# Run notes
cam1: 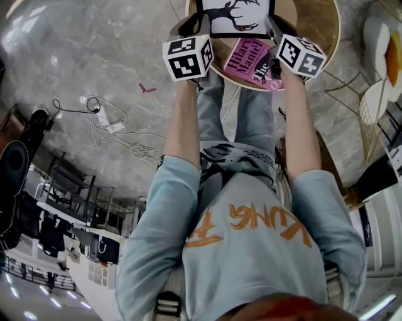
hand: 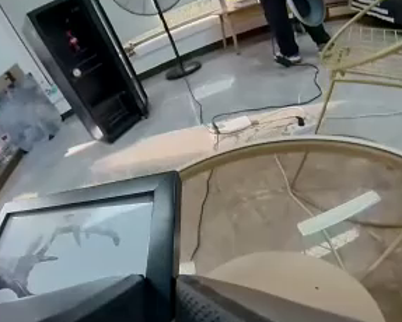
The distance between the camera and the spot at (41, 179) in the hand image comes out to 4.8 feet.
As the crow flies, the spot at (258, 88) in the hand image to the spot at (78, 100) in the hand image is 4.0 feet.
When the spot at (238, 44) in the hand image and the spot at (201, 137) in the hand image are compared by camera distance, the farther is the spot at (238, 44) in the hand image.
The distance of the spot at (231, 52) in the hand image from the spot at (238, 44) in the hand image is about 1.0 feet.
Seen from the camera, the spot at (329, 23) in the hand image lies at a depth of 7.2 feet.
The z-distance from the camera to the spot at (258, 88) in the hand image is 4.8 feet.
